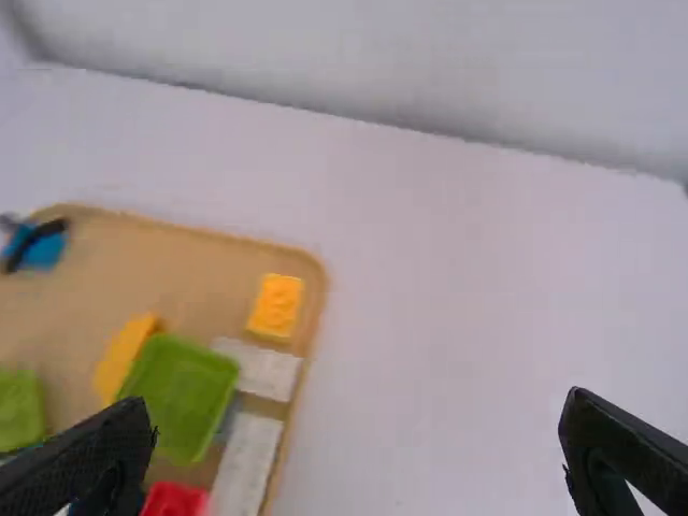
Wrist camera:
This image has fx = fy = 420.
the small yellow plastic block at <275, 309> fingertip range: 224 mm.
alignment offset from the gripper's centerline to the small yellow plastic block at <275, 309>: 58 mm to the left; 96 mm down.
